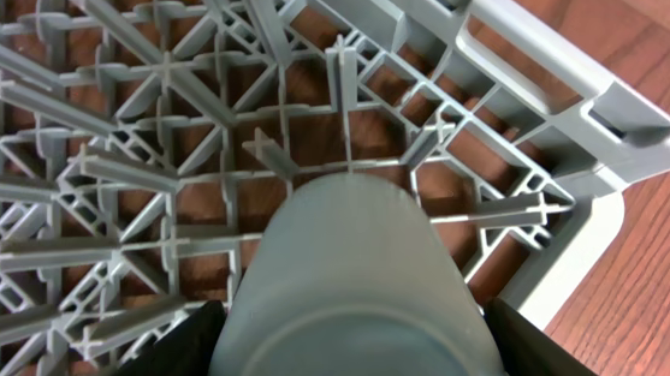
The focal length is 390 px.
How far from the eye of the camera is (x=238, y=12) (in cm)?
25.3

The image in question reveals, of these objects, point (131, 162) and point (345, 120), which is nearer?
point (131, 162)

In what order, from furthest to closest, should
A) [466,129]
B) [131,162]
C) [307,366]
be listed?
[466,129] > [131,162] > [307,366]

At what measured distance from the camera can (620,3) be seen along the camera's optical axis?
10.02 inches

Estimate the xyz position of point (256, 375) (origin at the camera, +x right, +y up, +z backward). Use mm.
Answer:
(-14, -33, -69)

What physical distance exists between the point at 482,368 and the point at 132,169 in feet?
0.604

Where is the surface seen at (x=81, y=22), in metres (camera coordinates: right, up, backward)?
(-0.167, 0.109, -0.259)

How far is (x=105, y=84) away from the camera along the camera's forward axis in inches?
9.80

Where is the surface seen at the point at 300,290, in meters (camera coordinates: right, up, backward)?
(-0.006, -0.019, -0.072)

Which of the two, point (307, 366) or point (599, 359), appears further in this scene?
point (599, 359)

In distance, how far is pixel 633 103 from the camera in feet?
0.499

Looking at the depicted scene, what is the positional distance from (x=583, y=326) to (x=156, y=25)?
328 mm

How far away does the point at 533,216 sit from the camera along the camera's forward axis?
15.9cm

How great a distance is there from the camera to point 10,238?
241 mm

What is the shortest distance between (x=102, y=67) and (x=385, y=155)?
0.609 ft

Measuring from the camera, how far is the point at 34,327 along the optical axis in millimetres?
218

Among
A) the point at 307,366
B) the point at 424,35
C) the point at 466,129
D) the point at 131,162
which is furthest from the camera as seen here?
the point at 466,129

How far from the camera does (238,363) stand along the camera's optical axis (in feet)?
0.229

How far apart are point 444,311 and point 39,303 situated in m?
0.264

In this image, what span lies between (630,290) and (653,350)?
0.038 meters

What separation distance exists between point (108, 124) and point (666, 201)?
0.353 m

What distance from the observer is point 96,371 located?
0.227 meters

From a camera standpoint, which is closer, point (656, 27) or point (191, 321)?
point (191, 321)
